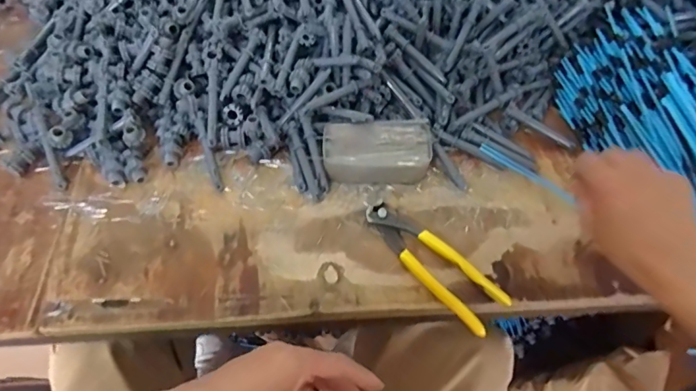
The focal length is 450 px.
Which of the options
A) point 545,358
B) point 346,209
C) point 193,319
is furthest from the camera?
point 545,358

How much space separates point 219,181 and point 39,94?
0.245 meters

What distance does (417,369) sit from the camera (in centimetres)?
52.2

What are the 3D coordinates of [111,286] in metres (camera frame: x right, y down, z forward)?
(-0.233, 0.089, 0.446)

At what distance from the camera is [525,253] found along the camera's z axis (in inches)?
18.79

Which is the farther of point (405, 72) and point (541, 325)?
point (541, 325)

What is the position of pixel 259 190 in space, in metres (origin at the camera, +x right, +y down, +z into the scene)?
(-0.098, -0.006, 0.502)

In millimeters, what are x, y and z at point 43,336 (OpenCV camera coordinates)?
(-291, 135, 434)

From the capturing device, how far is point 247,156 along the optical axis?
1.748ft

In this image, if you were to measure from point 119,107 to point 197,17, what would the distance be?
5.90 inches

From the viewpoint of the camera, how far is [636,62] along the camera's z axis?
53.5cm

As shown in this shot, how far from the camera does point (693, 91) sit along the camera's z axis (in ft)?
1.675

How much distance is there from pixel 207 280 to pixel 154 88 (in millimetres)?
240

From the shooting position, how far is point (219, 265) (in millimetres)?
459

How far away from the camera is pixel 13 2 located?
64.7cm

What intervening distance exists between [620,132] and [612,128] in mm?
10

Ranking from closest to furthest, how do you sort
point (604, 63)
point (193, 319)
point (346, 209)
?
point (193, 319)
point (346, 209)
point (604, 63)

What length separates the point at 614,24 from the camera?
1.832 feet

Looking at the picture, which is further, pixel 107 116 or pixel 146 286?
pixel 107 116

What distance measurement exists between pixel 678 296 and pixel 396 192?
278mm

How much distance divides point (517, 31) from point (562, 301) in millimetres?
318

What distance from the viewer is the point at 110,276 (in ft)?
1.479

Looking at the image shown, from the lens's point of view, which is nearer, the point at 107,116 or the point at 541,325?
the point at 107,116
